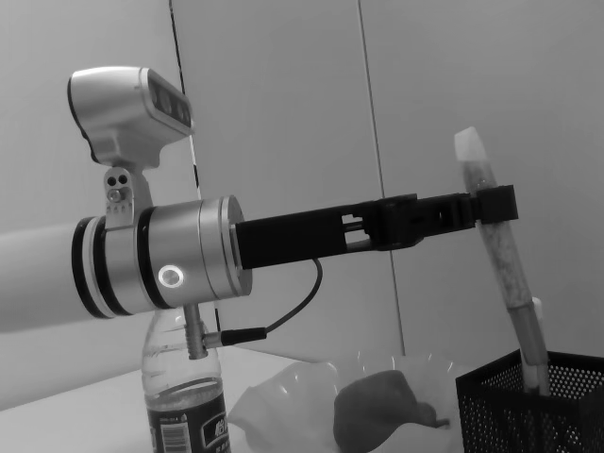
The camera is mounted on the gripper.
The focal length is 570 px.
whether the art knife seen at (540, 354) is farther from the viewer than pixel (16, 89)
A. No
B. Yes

A.

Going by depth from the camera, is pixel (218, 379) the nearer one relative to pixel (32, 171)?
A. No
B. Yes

B.

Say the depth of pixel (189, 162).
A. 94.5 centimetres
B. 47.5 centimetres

A.

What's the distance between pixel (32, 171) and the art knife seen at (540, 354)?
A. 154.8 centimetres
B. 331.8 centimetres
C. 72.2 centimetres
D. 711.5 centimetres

C.

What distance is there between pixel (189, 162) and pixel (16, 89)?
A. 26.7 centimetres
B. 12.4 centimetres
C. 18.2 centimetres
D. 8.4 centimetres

A.

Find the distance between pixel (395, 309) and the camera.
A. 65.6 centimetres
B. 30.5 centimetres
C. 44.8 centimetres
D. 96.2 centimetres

A.

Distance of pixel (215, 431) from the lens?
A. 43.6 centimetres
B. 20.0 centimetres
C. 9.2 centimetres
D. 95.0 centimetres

A.

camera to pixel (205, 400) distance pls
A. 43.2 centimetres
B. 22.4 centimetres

A.

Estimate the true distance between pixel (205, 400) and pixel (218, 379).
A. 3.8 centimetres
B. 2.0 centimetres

B.

